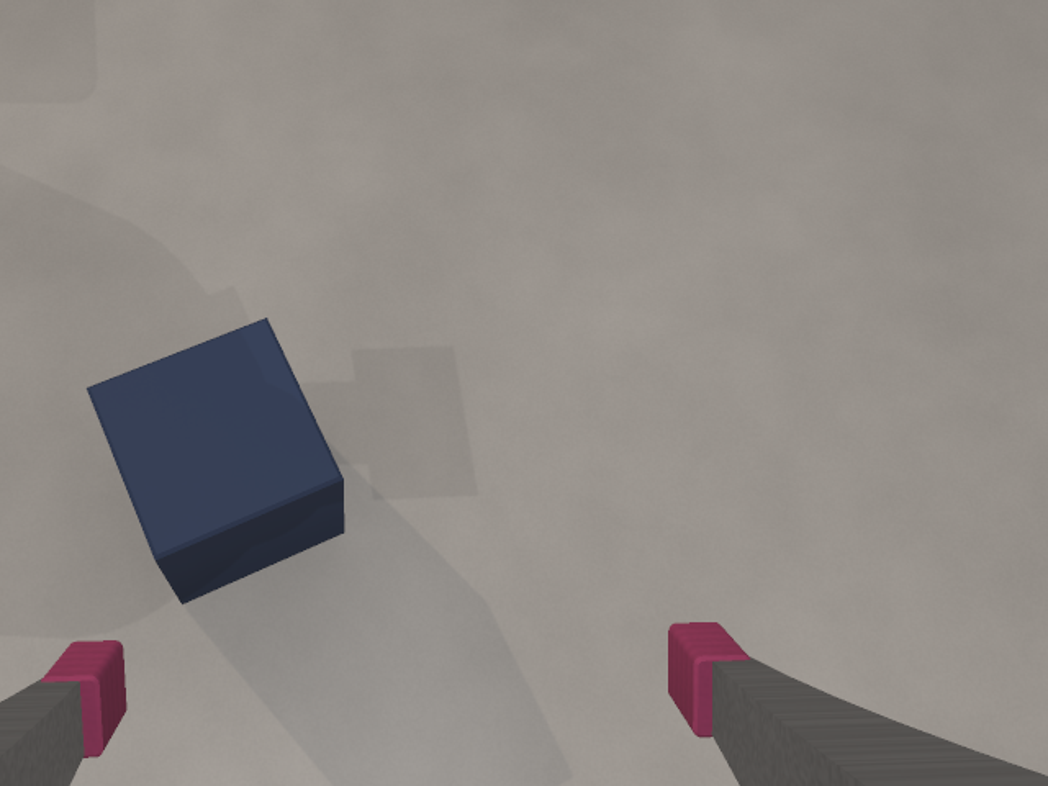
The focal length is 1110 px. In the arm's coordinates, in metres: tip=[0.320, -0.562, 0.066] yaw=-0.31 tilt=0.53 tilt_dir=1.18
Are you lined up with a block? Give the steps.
Block: pixel (221, 459)
Going straight down, the gripper lands at: (379, 744)
Offset right in the image ≈ -0.033 m
Offset up in the image ≈ 0.054 m
Image right, in the arm's axes = (cos(yaw), sin(yaw)) = (cos(-0.31), sin(-0.31)) = (0.952, -0.305)
Image up, in the arm's axes = (-sin(yaw), cos(yaw)) = (0.305, 0.952)
Move = offset right × image right + offset up × image up = -0.033 × (0.952, -0.305) + 0.054 × (0.305, 0.952) = (-0.015, 0.061) m
Target = tip + move = (0.320, -0.562) + (-0.015, 0.061) = (0.305, -0.501) m
Length of the move = √((-0.015)² + 0.061²) = 0.063 m
Lined up (within 0.02 m)? 0.063 ≥ 0.02, so no
